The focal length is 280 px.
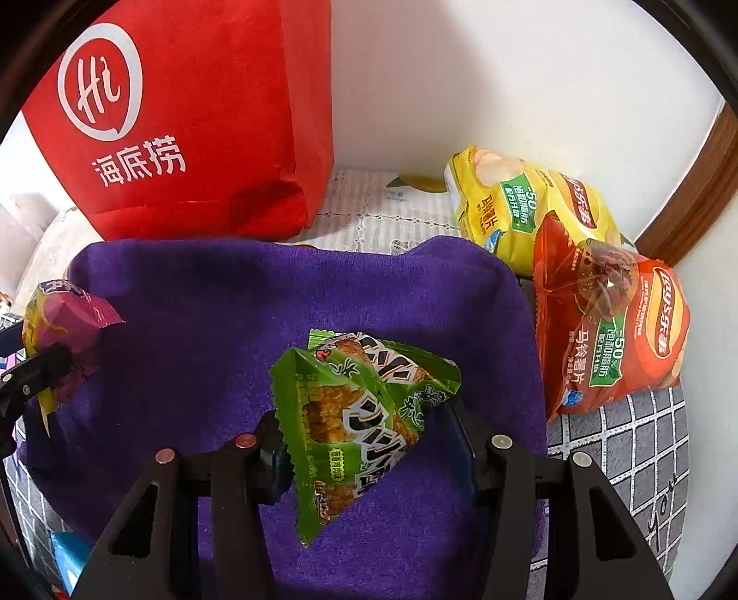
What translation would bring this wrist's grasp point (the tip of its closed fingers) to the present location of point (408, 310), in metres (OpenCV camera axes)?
(0.017, -0.038, 0.020)

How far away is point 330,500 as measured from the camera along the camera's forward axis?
75 millimetres

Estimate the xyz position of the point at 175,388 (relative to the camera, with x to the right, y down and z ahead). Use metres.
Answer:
(-0.119, 0.045, 0.135)

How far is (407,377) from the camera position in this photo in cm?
9.3

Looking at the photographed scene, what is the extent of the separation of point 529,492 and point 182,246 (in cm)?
20.2

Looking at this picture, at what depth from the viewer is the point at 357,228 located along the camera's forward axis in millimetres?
208

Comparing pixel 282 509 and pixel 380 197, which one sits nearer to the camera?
pixel 282 509

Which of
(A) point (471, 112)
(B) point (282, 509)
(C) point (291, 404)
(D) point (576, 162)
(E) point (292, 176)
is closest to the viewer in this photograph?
(C) point (291, 404)

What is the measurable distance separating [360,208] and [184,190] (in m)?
0.14

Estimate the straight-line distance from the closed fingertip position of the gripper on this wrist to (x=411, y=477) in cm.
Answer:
4.9

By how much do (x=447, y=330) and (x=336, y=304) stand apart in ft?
0.20

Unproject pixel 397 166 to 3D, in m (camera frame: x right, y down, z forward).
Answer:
(0.022, -0.142, 0.248)

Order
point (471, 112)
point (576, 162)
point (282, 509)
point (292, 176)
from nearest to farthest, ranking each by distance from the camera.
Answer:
point (282, 509) → point (292, 176) → point (471, 112) → point (576, 162)

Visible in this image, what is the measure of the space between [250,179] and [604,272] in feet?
0.67

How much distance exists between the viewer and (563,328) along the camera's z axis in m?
0.13

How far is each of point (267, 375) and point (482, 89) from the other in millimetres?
270

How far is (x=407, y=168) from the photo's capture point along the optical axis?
0.25m

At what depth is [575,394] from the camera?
124mm

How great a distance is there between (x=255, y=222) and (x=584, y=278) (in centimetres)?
20.1

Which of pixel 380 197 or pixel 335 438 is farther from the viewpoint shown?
pixel 380 197

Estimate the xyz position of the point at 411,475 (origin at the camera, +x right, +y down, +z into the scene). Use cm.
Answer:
(1.8, 8.2, 12.6)

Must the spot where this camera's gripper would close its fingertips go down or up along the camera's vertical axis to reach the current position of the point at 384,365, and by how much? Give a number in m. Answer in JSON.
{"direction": "up", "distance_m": 0.019}

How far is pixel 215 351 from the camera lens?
0.482ft

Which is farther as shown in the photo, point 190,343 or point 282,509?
point 190,343

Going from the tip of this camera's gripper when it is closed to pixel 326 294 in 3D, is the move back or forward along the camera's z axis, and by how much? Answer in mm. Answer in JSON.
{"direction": "forward", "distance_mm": 23}

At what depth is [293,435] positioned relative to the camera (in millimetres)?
72

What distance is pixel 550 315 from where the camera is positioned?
0.13 m
